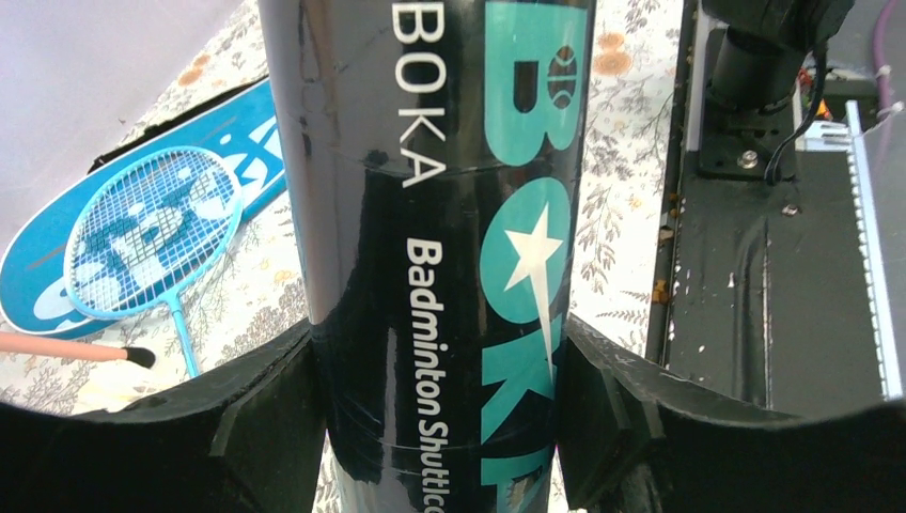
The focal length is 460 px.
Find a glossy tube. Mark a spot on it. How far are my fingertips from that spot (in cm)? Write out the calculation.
Where the fingertips would meet: pixel (448, 319), depth: about 14.9 cm
Glossy tube: pixel (428, 90), depth: about 6.7 cm
Ahead = object depth - fingertip depth = 6.7 - 14.9 = -8.2 cm
Right of the fingertips: about -0.2 cm
Down from the fingertips: about -4.4 cm
Straight-line distance = sqrt(ahead^2 + right^2 + down^2) = sqrt((-8.2)^2 + (-0.2)^2 + (-4.4)^2) = 9.3 cm
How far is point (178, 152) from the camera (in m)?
0.557
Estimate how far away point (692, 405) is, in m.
0.072
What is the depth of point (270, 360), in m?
0.096
